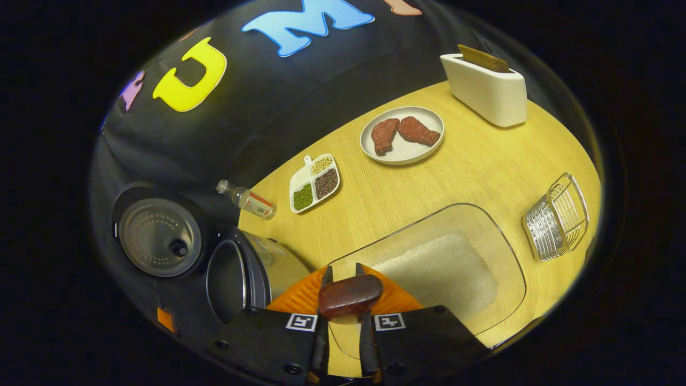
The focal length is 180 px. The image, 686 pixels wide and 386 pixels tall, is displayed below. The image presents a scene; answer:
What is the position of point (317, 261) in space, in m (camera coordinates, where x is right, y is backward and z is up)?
(-0.055, -0.326, -0.150)

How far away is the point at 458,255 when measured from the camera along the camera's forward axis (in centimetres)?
19.2

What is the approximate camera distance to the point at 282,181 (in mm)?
549

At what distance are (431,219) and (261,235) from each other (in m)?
0.467

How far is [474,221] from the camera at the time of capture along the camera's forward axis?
0.202 meters

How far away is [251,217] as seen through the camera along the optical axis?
0.565 metres

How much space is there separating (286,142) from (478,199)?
0.596 m

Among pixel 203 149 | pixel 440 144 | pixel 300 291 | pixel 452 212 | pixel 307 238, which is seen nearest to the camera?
pixel 300 291

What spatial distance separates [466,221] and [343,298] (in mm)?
230

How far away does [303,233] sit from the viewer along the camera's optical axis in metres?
0.385

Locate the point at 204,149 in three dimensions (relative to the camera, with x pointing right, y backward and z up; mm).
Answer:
(-532, -461, 203)

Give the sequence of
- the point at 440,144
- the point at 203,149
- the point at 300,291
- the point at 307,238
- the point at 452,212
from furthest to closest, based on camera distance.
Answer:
the point at 203,149
the point at 307,238
the point at 440,144
the point at 452,212
the point at 300,291

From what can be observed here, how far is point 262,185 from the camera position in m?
0.624

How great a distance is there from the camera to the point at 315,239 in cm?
35.7

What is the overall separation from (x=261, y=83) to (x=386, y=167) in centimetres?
47.0

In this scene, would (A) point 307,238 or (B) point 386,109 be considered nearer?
(A) point 307,238

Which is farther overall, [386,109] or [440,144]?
[386,109]

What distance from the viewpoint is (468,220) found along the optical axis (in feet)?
0.688

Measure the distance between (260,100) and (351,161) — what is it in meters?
0.374

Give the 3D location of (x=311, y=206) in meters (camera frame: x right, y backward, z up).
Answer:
(-0.077, -0.389, -0.025)

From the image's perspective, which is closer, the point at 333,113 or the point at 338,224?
the point at 338,224

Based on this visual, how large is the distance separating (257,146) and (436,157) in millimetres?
567

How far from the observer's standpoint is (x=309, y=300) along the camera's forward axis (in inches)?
3.35
